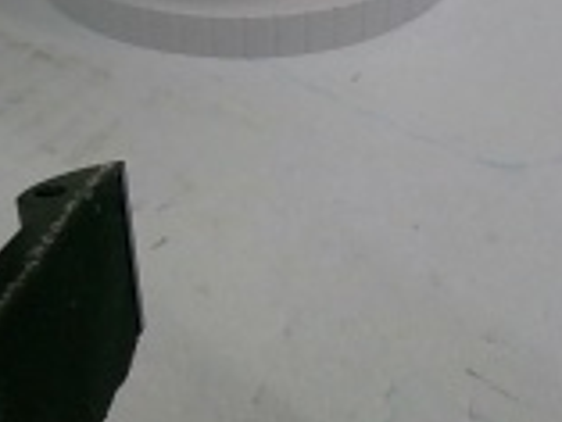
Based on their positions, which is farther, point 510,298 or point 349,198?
point 349,198

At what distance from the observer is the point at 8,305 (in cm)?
7.7

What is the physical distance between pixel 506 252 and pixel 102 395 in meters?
0.126

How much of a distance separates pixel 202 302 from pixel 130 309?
0.068 m

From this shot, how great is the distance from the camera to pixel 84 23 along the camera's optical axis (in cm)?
26.9

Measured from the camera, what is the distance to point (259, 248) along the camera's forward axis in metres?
0.196

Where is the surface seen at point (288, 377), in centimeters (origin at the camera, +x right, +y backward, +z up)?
(0.2, -17.0, -3.7)

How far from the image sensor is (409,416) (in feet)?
0.535

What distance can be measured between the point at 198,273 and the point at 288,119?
0.208ft

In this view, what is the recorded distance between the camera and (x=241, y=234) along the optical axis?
19.9 centimetres

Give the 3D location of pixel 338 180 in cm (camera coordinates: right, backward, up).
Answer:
(1.6, -21.4, 0.8)

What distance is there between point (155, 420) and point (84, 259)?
76 mm

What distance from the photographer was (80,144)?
225 mm

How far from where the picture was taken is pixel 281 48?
0.835 ft

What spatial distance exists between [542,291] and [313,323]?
0.057 meters

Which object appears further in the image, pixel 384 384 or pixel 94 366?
pixel 384 384

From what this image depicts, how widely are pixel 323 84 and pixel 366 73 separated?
0.050ft

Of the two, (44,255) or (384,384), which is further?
(384,384)

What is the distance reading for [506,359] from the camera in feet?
0.567

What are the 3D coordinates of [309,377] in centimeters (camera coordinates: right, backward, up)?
(0.7, -17.0, -3.7)

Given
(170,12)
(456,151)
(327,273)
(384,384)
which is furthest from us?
(170,12)

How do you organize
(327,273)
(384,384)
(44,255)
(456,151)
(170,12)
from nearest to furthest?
1. (44,255)
2. (384,384)
3. (327,273)
4. (456,151)
5. (170,12)

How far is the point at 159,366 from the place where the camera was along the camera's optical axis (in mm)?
172
